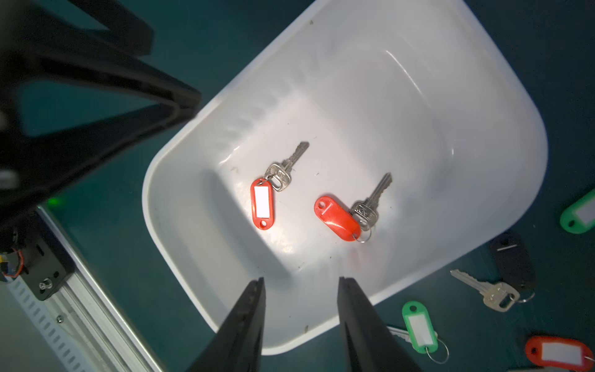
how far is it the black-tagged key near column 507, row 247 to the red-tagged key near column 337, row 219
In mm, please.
about 142 millimetres

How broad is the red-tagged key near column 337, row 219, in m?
about 0.021 metres

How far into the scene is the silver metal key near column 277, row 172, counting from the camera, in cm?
about 20.0 centimetres

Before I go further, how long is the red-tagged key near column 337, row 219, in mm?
about 49 millimetres

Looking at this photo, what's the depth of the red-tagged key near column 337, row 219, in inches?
about 7.5 inches

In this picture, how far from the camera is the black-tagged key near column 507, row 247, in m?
about 0.175 metres

